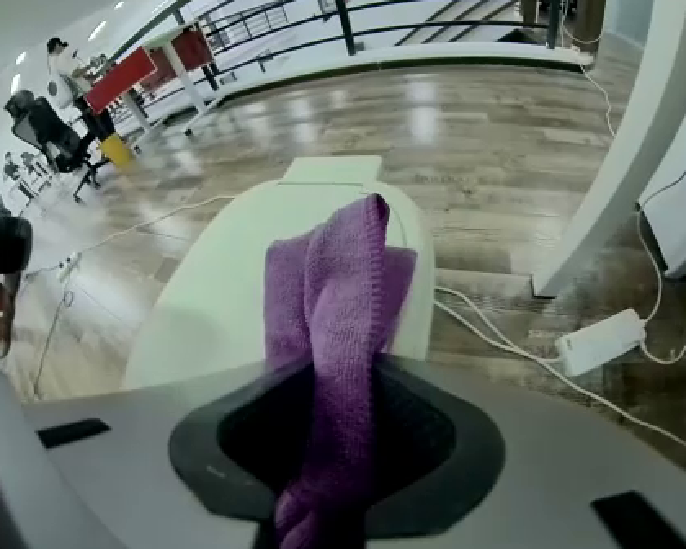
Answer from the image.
### Quick one: depth of pixel (141,307)?
75.5 cm

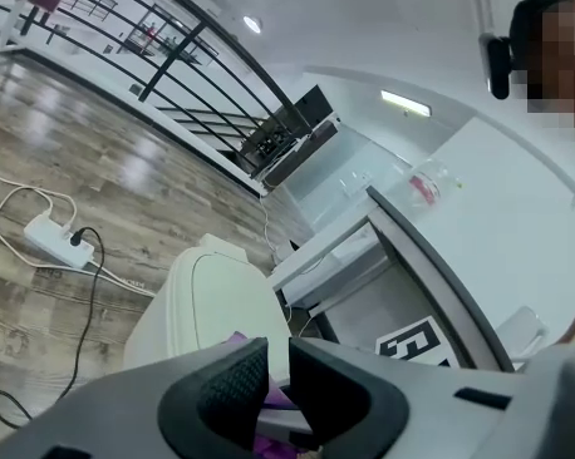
### Quick one: depth of pixel (244,100)?
272.9 cm

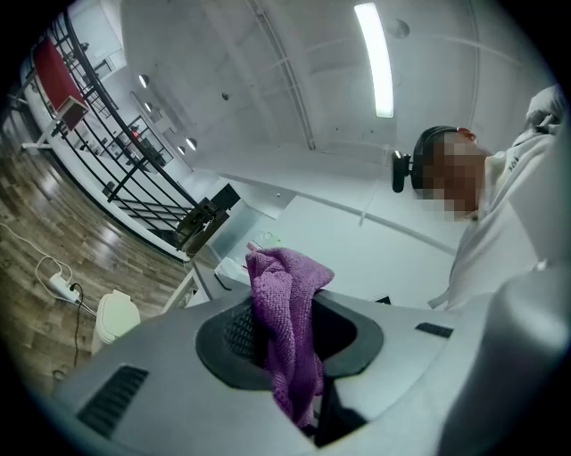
### Quick one: depth of pixel (338,162)?
212.8 cm

